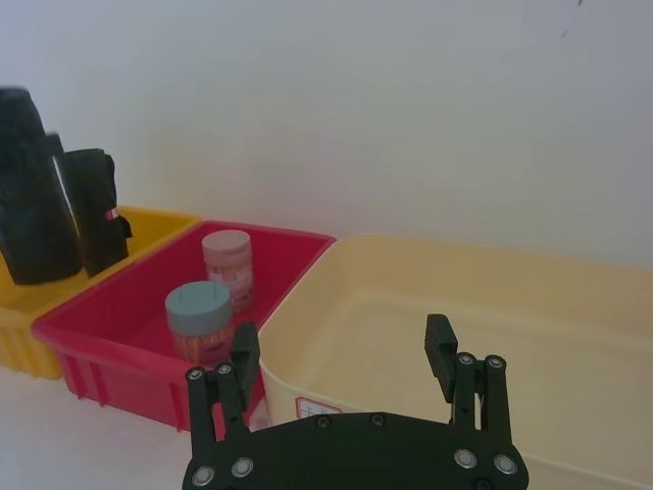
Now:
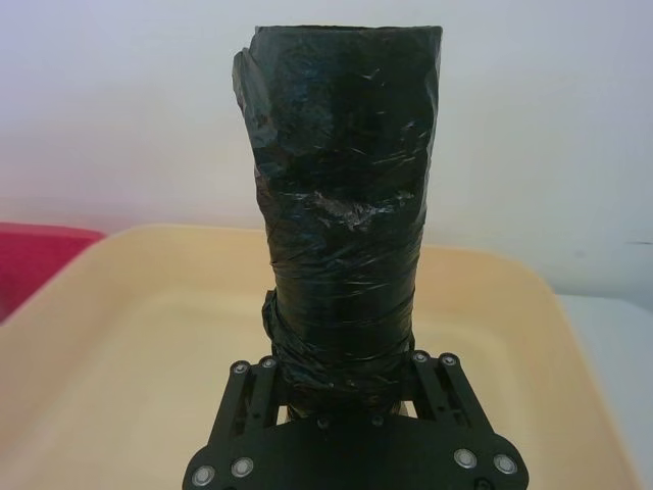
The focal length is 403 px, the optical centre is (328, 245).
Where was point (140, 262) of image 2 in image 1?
[360, 265]
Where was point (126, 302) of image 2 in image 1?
[345, 296]
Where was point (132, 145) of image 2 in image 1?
[357, 177]
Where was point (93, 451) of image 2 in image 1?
[349, 392]
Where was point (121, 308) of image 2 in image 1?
[343, 300]
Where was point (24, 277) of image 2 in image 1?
[265, 270]
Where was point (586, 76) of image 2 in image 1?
out of view
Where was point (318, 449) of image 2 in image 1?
on the gripper
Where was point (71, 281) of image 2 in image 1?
[326, 267]
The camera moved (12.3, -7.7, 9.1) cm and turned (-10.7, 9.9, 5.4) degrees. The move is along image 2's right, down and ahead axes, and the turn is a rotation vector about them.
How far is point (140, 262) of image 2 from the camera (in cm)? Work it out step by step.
Match in image 1: (360, 265)
Lens distortion: small
Without the rotation = (360, 265) rotated by (10.7, -9.9, -5.4) degrees = (288, 189)
Shift in x = 288 - 140 = 148 px
Pixels from centre = 288 - 328 = -40 px
Depth = (focal length × move right - pixels from centre × move ahead) / shift = (403 × 12.3 - (-40) × 9.1) / 148 = (4956.9 - (-364)) / 148 = 5320.9 / 148 = 36.0 cm
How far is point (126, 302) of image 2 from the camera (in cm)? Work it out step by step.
Match in image 1: (345, 296)
Lens distortion: small
Without the rotation = (345, 296) rotated by (10.7, -9.9, -5.4) degrees = (276, 222)
Shift in x = 276 - 126 = 150 px
Pixels from centre = 276 - 328 = -52 px
Depth = (focal length × move right - pixels from centre × move ahead) / shift = (403 × 12.3 - (-52) × 9.1) / 150 = (4956.9 - (-473.2)) / 150 = 5430.1 / 150 = 36.2 cm
